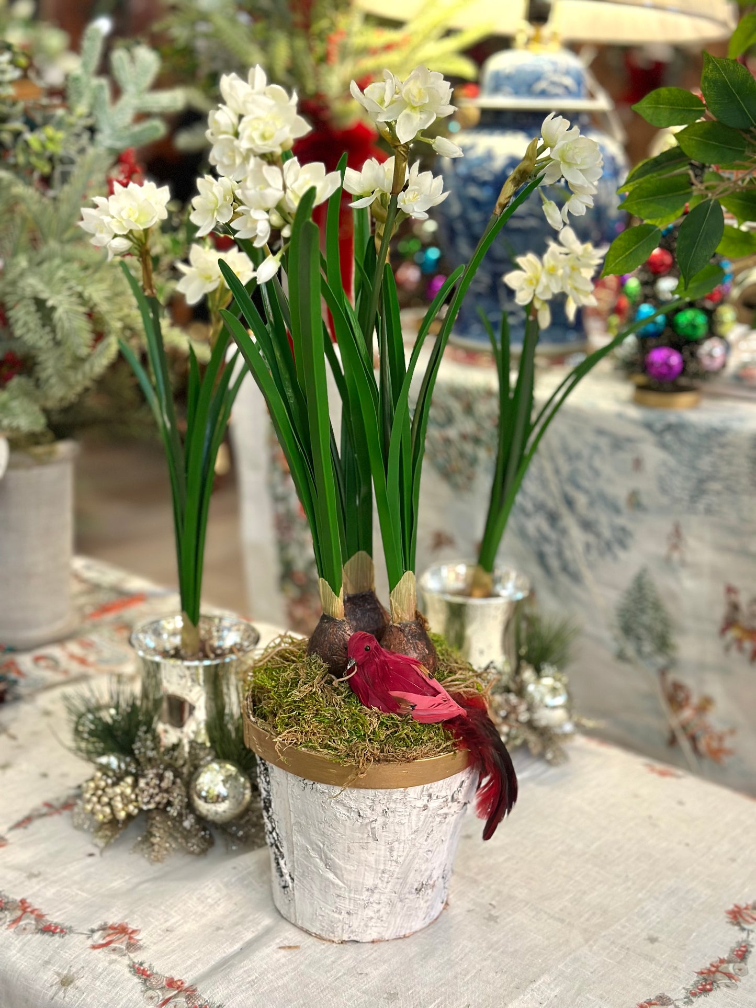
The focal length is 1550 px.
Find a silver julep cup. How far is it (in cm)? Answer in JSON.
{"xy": [472, 613], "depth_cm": 130.8}
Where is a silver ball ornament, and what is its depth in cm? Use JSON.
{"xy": [219, 791], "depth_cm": 114.8}
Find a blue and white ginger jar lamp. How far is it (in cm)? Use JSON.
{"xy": [490, 167], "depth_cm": 178.3}
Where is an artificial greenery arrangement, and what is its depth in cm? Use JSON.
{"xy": [161, 779], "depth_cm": 118.1}
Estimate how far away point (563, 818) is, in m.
1.21
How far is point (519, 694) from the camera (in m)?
1.32
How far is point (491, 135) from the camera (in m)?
1.80
